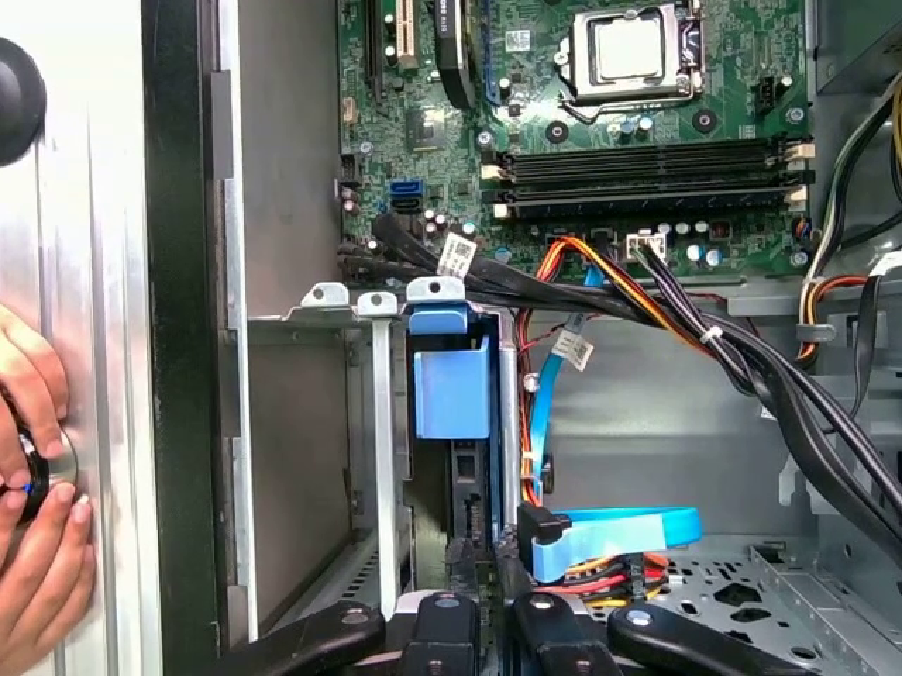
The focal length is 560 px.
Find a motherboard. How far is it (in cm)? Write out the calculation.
Position in the image: (515, 126)
Endpoints: (341, 141), (811, 141)
Span in pixels = 811 - 341 = 470 px
Real span: about 24.1 cm
Distance = focal length * real span / span in pixels = 560 * 24.1 / 470 = 28.7 cm
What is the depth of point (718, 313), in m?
0.297
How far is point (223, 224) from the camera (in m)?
0.163
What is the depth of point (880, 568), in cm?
23.7
